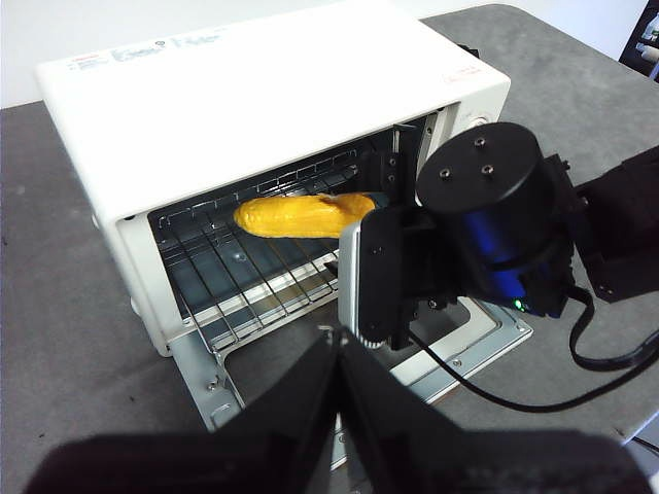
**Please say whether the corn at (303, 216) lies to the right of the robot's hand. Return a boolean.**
false

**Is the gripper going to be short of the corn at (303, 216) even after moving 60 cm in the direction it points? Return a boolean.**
false

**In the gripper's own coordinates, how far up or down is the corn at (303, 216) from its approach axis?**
down: 4.2 cm

